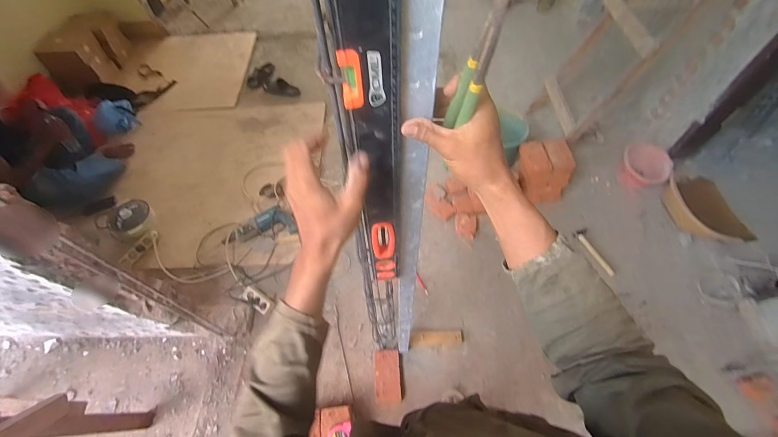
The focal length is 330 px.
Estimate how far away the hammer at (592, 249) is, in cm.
165.6
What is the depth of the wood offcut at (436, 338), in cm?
142.7
